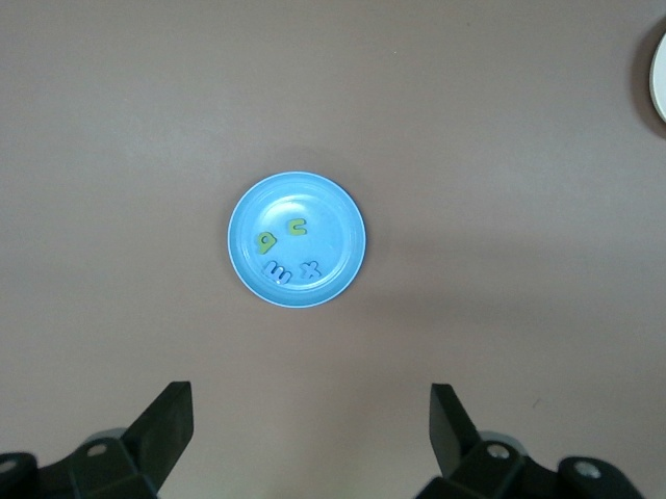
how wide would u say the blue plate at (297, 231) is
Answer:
I'd say 19.9 cm.
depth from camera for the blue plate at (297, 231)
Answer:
About 60.1 cm from the camera.
